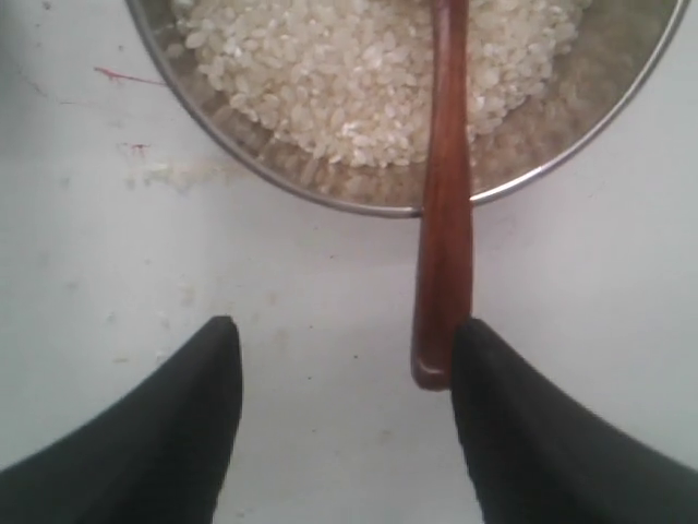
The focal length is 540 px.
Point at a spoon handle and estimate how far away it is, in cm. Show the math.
Position in the image: (445, 218)
Endpoints: (423, 193), (470, 196)
Apparent size = √((470 - 423)² + (196 - 193)²) = 47 px
True size ≈ 1.2 cm
Depth = focal length × true size / apparent size = 540 × 1.2 / 47 = 13.8 cm
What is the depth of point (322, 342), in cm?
23.5
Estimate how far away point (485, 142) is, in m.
0.156
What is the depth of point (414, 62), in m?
0.147
